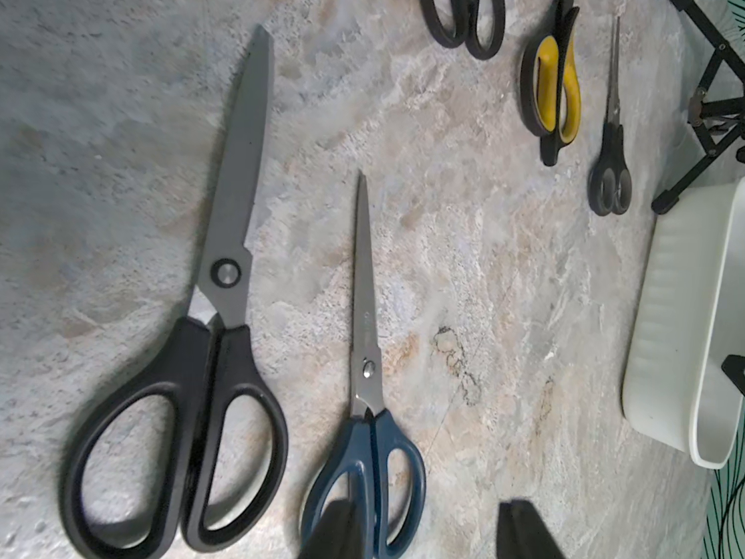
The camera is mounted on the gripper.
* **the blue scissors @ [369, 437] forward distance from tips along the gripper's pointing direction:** 87 mm
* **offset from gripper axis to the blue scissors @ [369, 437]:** Left by 27 mm, then down by 67 mm
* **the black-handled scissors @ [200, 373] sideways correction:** Left by 76 mm
